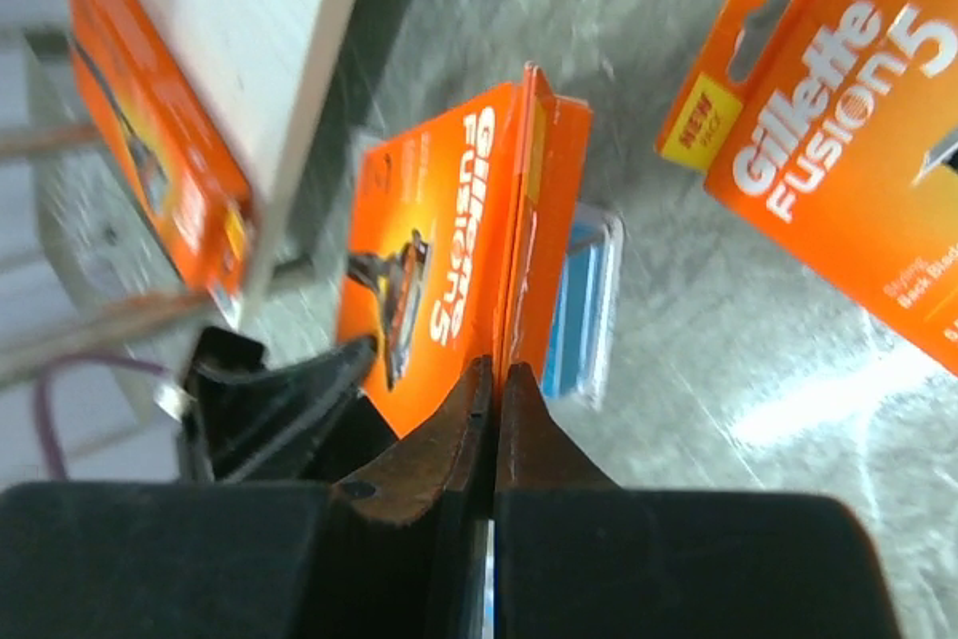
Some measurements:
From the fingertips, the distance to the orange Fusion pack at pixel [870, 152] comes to 0.12 m.
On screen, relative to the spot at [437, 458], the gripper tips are higher.
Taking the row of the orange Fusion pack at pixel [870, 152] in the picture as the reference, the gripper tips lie below it.
